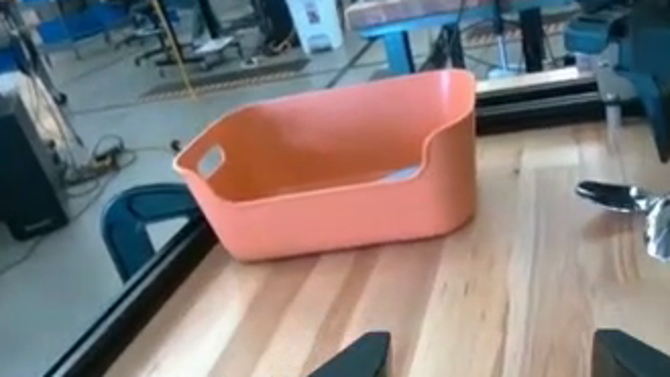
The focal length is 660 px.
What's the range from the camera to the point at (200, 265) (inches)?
About 19.5 inches.

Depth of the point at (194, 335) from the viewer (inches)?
About 16.1 inches.

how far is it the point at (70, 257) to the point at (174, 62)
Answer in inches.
About 118.2 inches.

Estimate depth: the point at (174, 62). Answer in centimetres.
About 571.7 centimetres.

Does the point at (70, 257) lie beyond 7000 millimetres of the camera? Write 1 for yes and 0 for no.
0

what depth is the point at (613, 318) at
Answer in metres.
About 0.308 metres.

